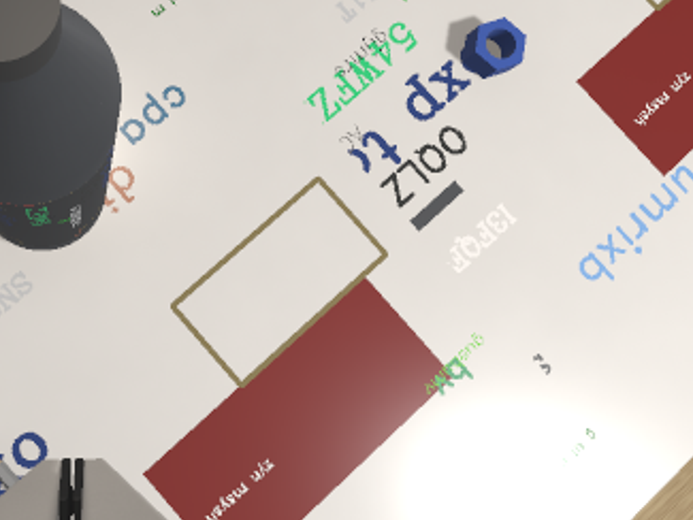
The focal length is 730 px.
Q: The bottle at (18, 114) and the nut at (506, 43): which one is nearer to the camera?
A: bottle
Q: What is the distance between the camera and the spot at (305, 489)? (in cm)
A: 37.4
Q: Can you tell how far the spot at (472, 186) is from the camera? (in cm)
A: 42.4
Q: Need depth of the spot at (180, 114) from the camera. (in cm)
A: 37.2
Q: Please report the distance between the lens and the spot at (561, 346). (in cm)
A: 43.0
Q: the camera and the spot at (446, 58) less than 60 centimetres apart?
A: Yes
